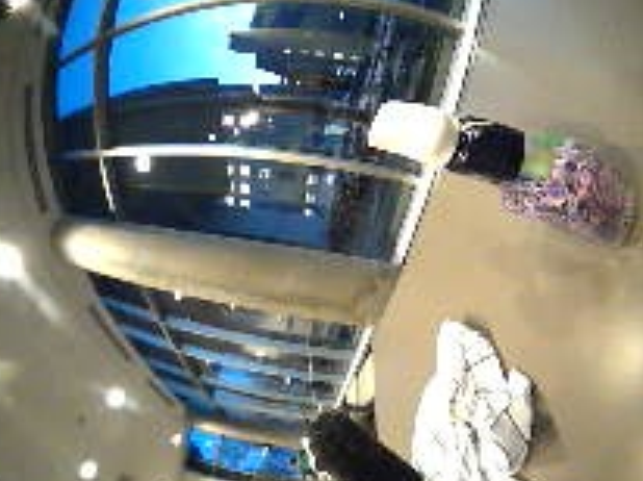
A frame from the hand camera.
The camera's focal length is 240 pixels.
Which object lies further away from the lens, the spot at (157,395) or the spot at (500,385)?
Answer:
the spot at (157,395)
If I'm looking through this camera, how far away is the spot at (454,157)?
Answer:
146 mm
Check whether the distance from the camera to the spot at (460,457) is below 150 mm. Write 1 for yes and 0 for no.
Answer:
0
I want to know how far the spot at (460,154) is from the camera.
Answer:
140 mm
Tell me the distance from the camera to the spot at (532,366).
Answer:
197 mm
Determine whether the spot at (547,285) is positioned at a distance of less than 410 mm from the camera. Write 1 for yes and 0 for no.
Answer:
1
